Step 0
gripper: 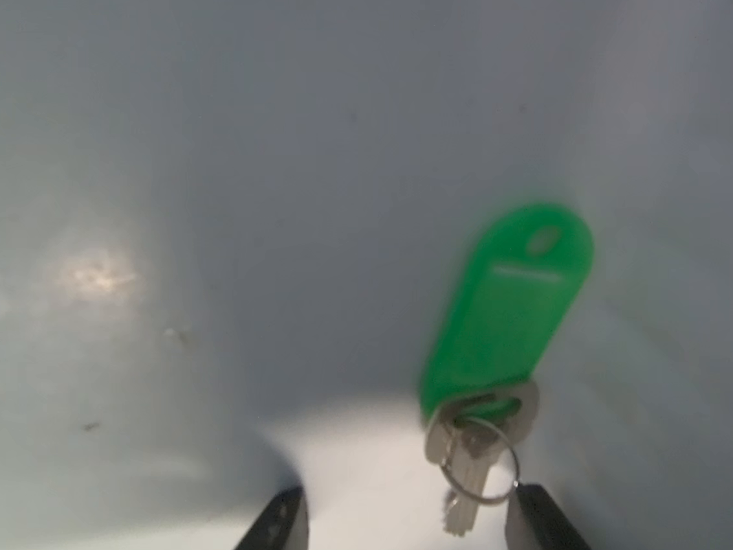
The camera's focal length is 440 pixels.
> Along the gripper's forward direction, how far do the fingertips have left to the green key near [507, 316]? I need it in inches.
0.3 inches.
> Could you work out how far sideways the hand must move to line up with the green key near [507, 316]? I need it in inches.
0.6 inches right.
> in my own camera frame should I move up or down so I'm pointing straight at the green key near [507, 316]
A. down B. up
B
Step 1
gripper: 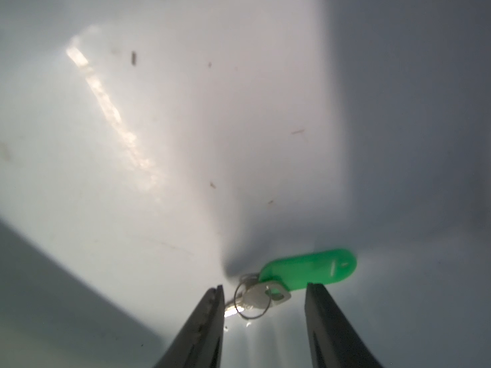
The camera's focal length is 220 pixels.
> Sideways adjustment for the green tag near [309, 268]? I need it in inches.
0.7 inches right.
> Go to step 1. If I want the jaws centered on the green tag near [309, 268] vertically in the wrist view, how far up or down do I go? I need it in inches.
0.2 inches up.
